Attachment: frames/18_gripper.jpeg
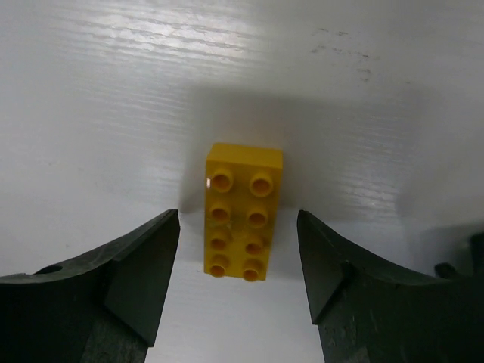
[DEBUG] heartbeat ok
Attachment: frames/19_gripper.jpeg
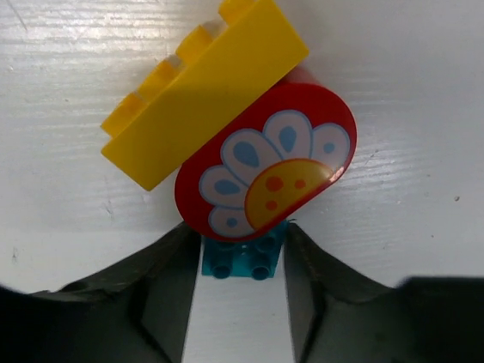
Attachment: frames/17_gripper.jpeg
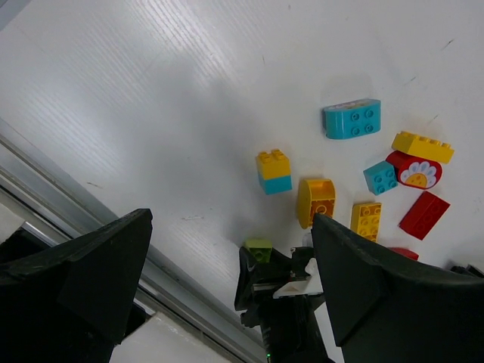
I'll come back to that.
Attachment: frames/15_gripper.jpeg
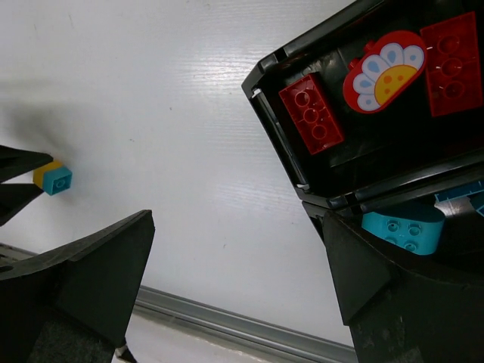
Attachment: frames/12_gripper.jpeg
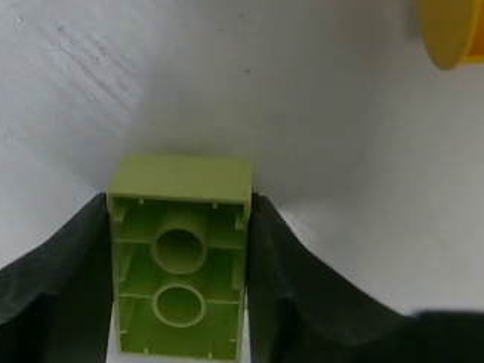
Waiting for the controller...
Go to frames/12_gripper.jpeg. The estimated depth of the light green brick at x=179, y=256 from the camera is 13.6 cm.
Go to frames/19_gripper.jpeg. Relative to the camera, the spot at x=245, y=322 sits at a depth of 18.5 cm.
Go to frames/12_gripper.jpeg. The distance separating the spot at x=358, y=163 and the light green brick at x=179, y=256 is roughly 4.9 cm.
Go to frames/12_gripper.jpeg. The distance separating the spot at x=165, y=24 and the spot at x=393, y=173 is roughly 6.6 cm.
